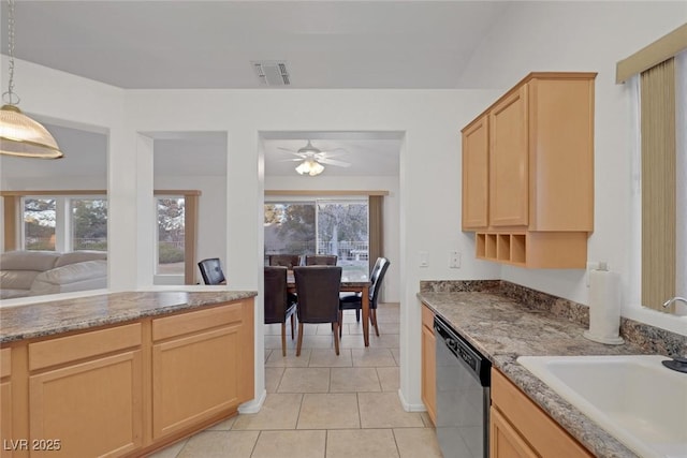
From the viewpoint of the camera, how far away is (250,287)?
2367 mm

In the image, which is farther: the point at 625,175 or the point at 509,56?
the point at 509,56

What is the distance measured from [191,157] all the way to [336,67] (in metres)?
3.12

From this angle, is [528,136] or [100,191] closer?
[528,136]

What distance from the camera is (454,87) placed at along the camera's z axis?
321 cm

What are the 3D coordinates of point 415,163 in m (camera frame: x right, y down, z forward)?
(0.55, -0.50, 2.39)

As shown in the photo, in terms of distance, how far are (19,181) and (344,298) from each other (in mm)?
6076

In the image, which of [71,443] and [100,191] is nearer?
[71,443]

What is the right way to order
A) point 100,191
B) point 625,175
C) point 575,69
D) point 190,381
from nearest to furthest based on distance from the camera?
point 625,175
point 575,69
point 190,381
point 100,191

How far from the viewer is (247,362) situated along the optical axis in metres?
2.28

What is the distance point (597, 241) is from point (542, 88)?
0.76 m

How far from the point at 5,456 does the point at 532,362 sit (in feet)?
7.44

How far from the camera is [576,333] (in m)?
1.41

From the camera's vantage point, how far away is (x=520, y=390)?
1.04 meters

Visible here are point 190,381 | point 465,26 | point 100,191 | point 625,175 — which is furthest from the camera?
point 100,191

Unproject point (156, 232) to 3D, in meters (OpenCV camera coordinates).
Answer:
(-3.37, 0.06, 5.64)

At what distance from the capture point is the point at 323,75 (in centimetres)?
304

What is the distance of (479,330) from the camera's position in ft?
4.77

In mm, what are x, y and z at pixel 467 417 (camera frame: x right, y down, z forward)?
(565, 862, 1430)

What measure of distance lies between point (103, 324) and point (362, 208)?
467cm

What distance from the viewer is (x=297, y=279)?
3.37m

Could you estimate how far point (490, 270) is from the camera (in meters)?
2.39

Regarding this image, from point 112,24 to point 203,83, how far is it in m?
0.92
